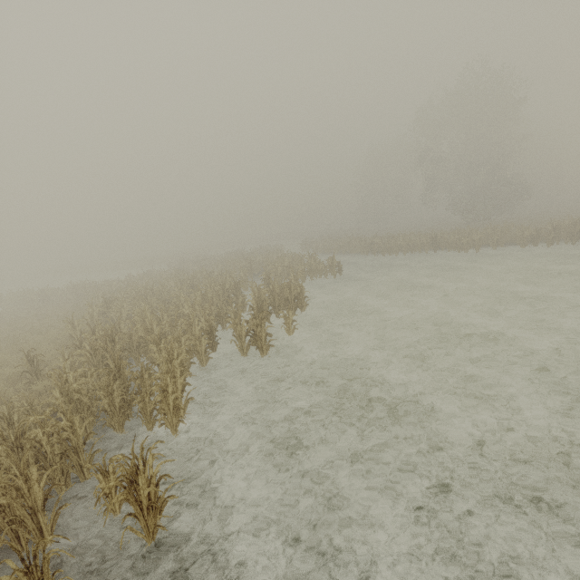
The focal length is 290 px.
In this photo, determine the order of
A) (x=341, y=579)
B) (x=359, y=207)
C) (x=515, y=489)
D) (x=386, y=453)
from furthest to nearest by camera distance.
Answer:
(x=359, y=207), (x=386, y=453), (x=515, y=489), (x=341, y=579)

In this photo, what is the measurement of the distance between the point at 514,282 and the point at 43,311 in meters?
32.9

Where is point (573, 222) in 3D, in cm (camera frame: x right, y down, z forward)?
(2179, -519, 2231)

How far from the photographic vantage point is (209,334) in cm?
1144

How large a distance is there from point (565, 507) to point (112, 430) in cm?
953

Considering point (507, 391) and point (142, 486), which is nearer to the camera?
point (142, 486)

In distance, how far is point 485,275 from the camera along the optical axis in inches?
694

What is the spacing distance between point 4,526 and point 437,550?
667cm

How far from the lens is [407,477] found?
17.8ft

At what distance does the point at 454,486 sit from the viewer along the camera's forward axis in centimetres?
514

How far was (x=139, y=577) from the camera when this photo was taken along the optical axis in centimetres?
430

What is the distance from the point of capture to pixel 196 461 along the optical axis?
20.8ft

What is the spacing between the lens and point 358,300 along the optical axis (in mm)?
16172

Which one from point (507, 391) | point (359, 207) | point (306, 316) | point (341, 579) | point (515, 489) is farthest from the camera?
point (359, 207)

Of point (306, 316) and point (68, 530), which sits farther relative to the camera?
point (306, 316)

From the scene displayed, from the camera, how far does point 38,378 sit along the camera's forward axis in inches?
394

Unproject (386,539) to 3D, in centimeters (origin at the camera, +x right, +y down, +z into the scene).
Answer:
(147, 381, 443)

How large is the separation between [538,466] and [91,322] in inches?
676

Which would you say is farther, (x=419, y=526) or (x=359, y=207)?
(x=359, y=207)
